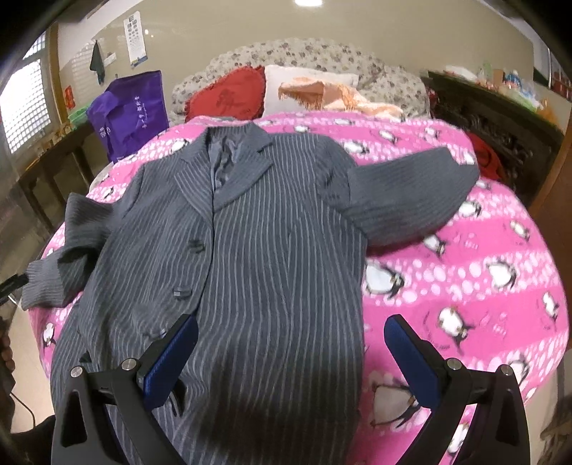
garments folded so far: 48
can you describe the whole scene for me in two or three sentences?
a dark pinstriped garment with long sleeves is spread out on a bed covered with a bright pink blanket with a black and white animal print. pillows sit at the far end, with a purple bag hanging to the left and a dark shelf or table on the right. two black gripper fingers poke in from the bottom of the view.
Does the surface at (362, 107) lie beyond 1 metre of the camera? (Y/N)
N
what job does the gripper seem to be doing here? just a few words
probably folding a garment
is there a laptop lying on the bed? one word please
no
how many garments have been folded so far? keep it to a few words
48 garments
